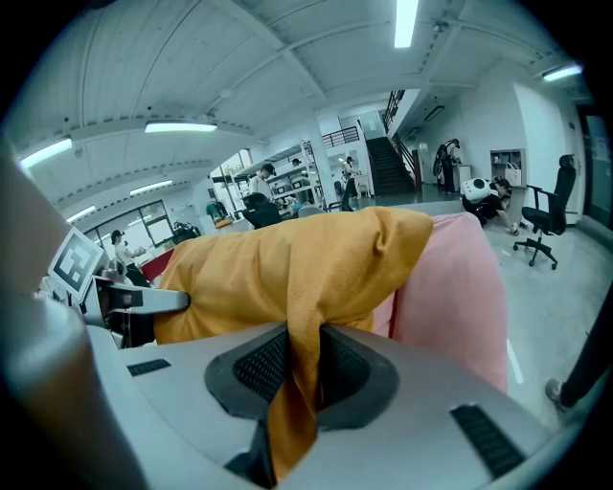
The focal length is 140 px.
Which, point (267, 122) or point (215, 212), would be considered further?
point (215, 212)

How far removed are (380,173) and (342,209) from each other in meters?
4.131

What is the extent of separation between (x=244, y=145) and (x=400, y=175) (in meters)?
5.143

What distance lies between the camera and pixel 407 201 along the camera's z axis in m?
2.781

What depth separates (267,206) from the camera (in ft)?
4.837

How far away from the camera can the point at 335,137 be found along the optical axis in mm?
6418

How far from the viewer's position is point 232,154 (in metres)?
3.385

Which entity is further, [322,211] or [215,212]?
[215,212]

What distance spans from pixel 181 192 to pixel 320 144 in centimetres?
498.2

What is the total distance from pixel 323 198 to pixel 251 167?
1.756 metres

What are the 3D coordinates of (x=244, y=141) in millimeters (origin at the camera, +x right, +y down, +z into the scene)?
(-1584, -2752, 2997)

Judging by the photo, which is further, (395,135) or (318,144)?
(395,135)

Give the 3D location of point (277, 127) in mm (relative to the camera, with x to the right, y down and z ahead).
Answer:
(-695, -2828, 2738)

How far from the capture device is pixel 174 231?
8.960 ft

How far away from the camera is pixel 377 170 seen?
4.698 meters

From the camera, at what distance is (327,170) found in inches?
108.93

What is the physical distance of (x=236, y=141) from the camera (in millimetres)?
2971

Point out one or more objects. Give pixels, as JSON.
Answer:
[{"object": "orange pillow", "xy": [298, 278]}, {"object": "pink seat", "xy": [456, 297]}]
